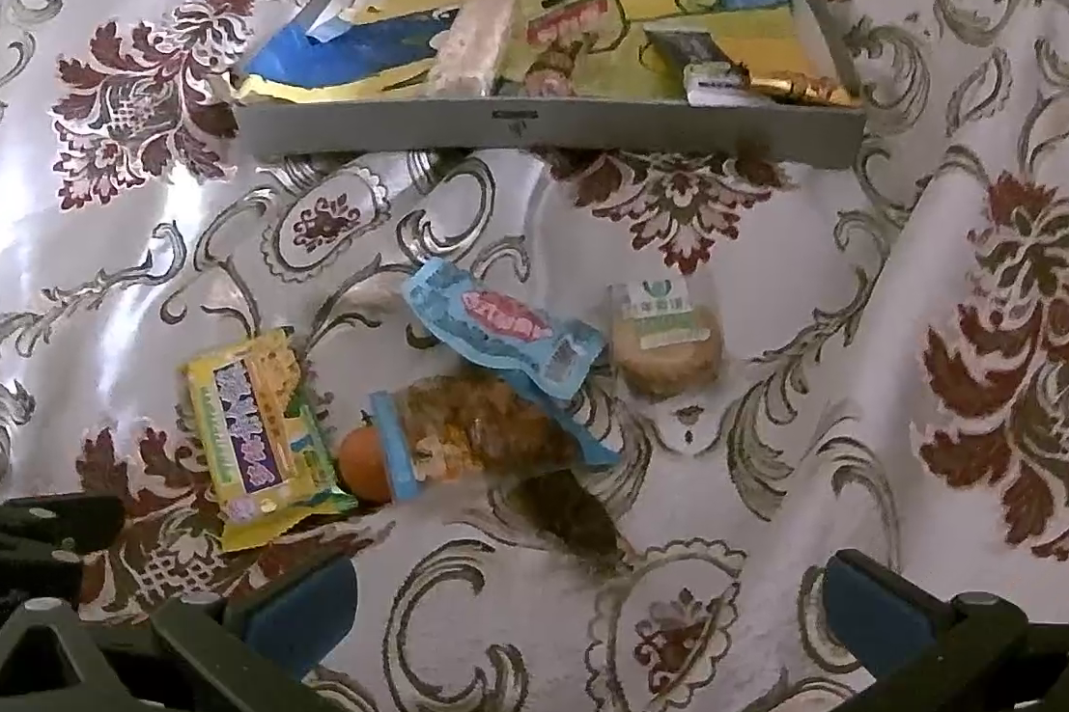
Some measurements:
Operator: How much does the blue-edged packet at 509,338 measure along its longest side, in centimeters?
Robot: Around 9.0 cm long.
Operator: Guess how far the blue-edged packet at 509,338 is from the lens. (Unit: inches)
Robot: Close to 12.0 in.
